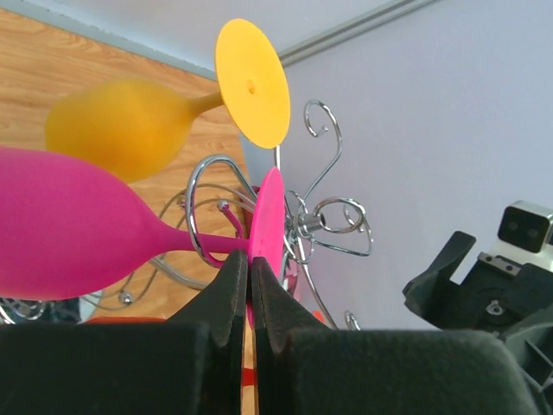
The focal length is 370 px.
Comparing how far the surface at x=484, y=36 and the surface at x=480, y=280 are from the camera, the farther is the surface at x=484, y=36.
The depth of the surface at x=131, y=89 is 0.248 m.
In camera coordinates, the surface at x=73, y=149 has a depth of 0.253 m.
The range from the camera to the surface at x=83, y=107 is 0.254 m.
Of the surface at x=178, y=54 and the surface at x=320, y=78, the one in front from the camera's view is the surface at x=178, y=54.
